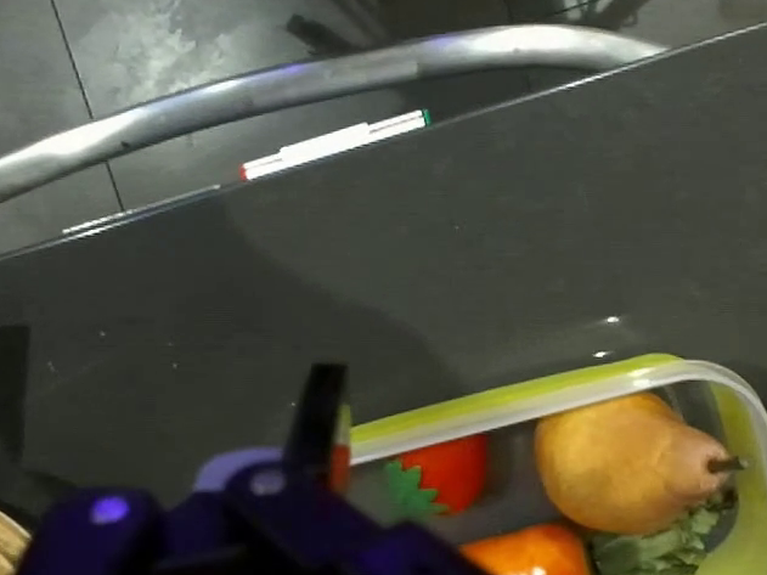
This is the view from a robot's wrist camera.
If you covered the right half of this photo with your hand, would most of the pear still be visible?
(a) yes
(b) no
(b) no
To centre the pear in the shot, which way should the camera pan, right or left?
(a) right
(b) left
(a) right
